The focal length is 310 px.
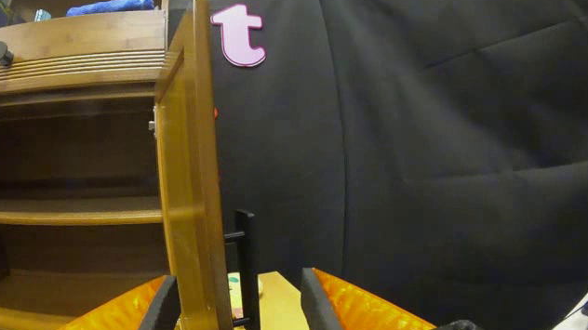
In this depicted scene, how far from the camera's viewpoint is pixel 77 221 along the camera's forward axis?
0.360 metres

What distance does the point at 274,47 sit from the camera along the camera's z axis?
1121 millimetres

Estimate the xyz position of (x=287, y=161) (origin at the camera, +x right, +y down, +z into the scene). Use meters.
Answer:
(-0.025, -0.015, 1.115)

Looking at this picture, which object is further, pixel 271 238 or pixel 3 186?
pixel 271 238

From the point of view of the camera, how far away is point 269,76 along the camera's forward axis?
3.627 feet

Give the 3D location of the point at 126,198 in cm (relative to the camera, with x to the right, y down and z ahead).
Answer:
(-38.7, 9.6, 61.5)

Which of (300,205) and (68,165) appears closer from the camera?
(68,165)

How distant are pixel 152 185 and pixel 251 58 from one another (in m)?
0.687

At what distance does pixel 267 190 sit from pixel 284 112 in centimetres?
34.1

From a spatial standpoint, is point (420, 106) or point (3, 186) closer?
point (3, 186)

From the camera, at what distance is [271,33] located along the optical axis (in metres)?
1.121

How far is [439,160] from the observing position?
33.17 inches

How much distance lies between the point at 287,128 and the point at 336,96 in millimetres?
272

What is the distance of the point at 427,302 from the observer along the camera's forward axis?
80.2 centimetres

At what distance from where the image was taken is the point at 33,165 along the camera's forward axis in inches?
23.03

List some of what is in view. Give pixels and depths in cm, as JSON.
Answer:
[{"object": "blue cloth", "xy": [111, 6], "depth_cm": 40.5}, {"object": "cabinet", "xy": [44, 59], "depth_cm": 32.8}]

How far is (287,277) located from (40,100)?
1.067 m

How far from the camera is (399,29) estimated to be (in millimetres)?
935
